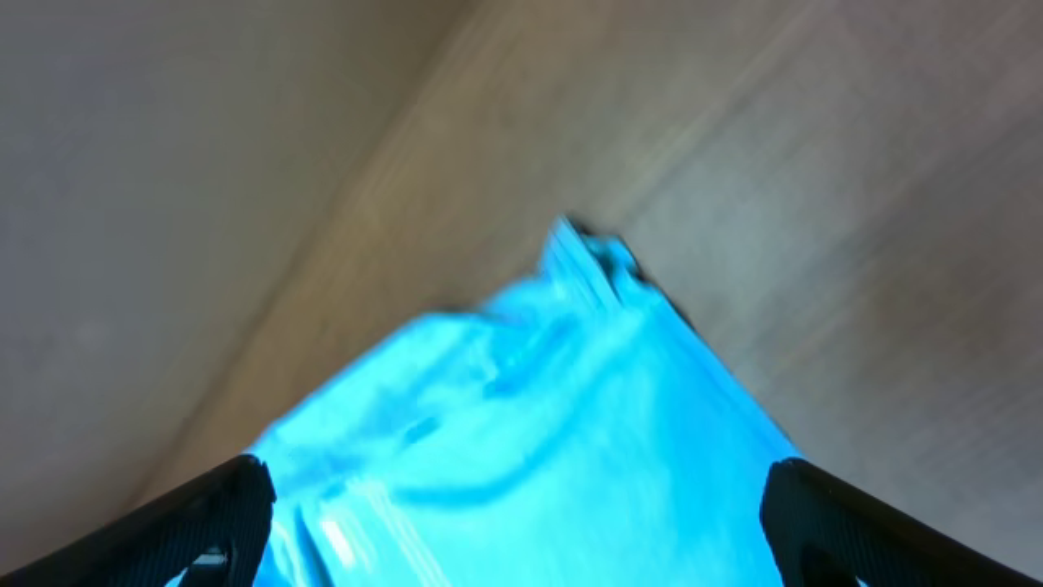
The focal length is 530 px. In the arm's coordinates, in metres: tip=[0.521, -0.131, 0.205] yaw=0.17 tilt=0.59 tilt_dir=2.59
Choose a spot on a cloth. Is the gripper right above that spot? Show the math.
Cloth: at (538, 449)
Spot straight below the gripper: (695, 341)
Offset right in the image: about -0.092 m
Offset up in the image: about -0.074 m
Image right, in the arm's axes = (cos(yaw), sin(yaw)) = (cos(0.17), sin(0.17)) = (0.986, 0.169)
Image up, in the arm's axes = (-sin(yaw), cos(yaw)) = (-0.169, 0.986)
Move = offset right * image right + offset up * image up = -0.092 * (0.986, 0.169) + (-0.074) * (-0.169, 0.986) = (-0.078, -0.089) m
Goal = tip + move = (0.521, -0.131) + (-0.078, -0.089) = (0.443, -0.220) m
Length of the move = sqrt((-0.078)^2 + (-0.089)^2) = 0.118 m
Lined up (within 0.02 m)? 0.118 >= 0.02, so no
